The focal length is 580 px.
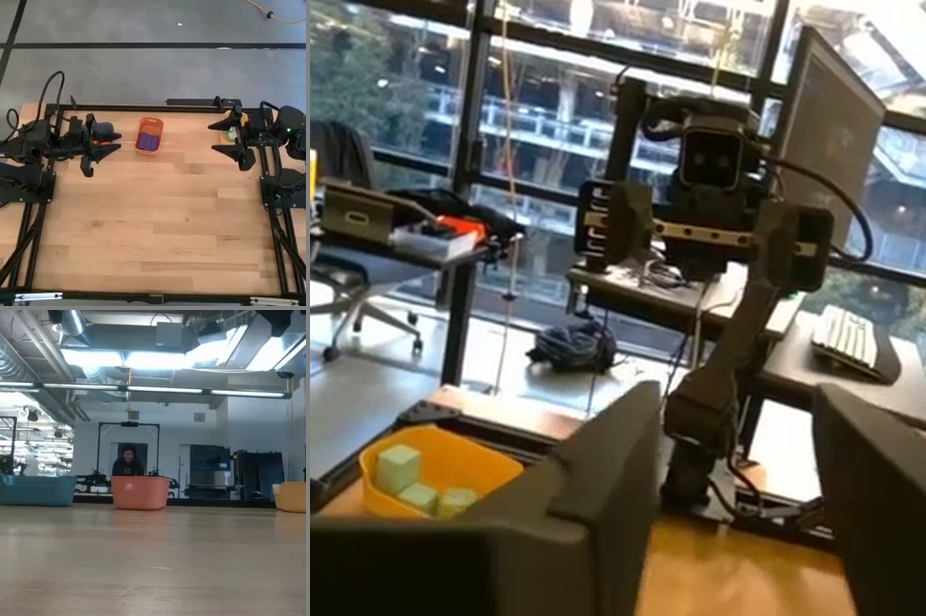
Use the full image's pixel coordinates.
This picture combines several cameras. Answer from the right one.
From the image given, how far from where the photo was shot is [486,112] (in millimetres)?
3474

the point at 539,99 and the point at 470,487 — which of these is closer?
the point at 470,487

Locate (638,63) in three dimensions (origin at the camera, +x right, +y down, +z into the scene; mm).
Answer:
(122, -1360, 3219)

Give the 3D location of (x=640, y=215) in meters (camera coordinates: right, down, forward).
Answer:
(0.018, -0.070, 0.443)

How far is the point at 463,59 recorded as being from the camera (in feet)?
11.22

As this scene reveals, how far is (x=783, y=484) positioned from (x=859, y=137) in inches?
30.13

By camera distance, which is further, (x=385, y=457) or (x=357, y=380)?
(x=357, y=380)

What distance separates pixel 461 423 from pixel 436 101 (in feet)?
10.34

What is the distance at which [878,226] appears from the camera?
123.36 inches

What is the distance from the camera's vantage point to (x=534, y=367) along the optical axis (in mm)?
3038

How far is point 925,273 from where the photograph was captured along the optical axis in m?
3.13

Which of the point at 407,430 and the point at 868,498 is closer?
the point at 868,498

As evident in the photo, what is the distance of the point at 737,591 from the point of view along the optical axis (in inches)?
23.05

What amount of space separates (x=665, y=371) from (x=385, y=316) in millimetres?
1489

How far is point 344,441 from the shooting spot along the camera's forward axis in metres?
2.27

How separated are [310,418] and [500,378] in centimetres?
78.4

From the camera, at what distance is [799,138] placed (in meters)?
0.93

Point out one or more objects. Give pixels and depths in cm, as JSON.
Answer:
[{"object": "yellow tray", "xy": [382, 502], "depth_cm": 60.3}]
